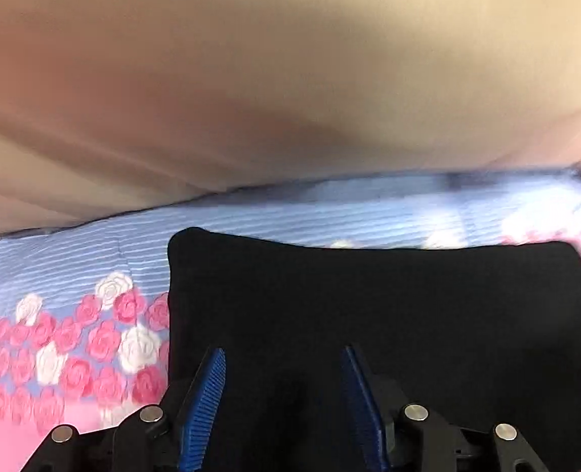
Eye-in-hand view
Seen from the camera, which is farther off, point column 427, row 35 or point column 225, row 241?
Point column 225, row 241

Depth order question: does the beige curtain at column 283, row 87 come after point column 467, row 254 going away from the camera? Return a boolean.
False

Give me the depth of the black pants at column 384, row 330. No need to be exact.
15 centimeters

